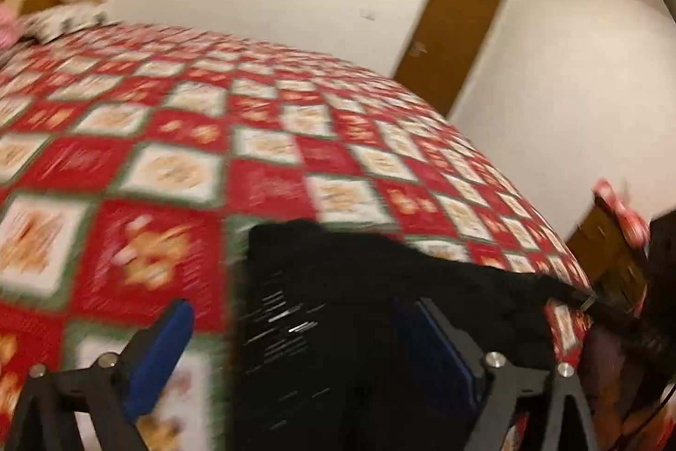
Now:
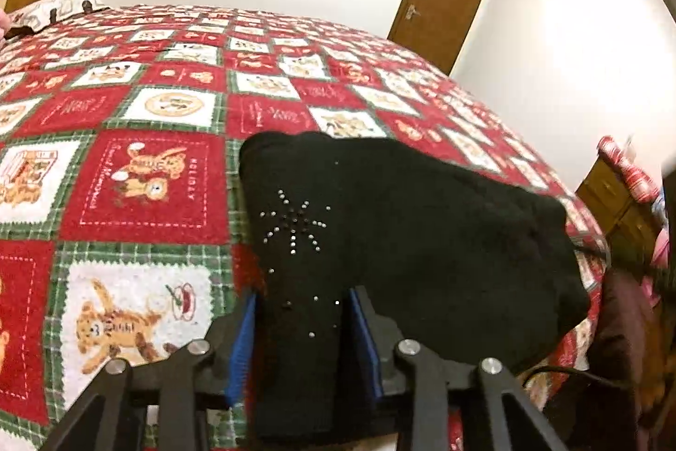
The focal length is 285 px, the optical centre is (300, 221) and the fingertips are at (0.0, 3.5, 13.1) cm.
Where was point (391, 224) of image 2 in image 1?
[372, 320]
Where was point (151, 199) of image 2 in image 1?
[154, 283]
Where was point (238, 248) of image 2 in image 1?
[234, 338]
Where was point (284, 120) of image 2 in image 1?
[283, 193]
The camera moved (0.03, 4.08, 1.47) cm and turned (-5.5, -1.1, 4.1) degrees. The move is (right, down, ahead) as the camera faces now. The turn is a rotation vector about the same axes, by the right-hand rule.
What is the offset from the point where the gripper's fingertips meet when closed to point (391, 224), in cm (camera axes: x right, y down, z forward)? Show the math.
Same point in image 1: (372, 320)
Lens distortion: too large to triangulate
Depth ≈ 14.6 cm
Right of the camera = (x - centre x) * depth / focal length = (391 - 300) * 14.6 / 285 = 4.7 cm
Down from the camera = (y - centre y) * depth / focal length = (224 - 221) * 14.6 / 285 = 0.2 cm
From the fingertips = (right, down, depth) - fingertips = (4.7, 0.2, 14.6) - (0.0, 3.5, 13.1) = (4.7, -3.3, 1.5) cm
Between the fingers? no
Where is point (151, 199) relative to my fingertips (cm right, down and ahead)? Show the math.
Same point in image 1: (154, 283)
Lens distortion: too large to triangulate
Depth ≈ 13.9 cm
Right of the camera ≈ -8.0 cm
Down from the camera ≈ -1.2 cm
From the fingertips = (right, down, depth) - fingertips = (-8.0, -1.2, 13.9) - (0.0, 3.5, 13.1) = (-8.0, -4.7, 0.8) cm
Between the fingers? no
